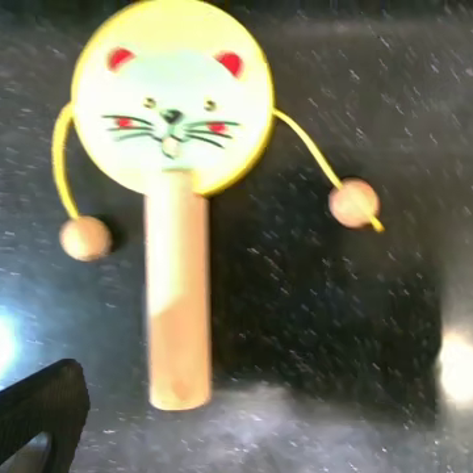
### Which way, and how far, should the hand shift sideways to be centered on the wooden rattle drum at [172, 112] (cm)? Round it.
left 3

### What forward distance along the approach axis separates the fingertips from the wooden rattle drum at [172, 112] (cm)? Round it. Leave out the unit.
4

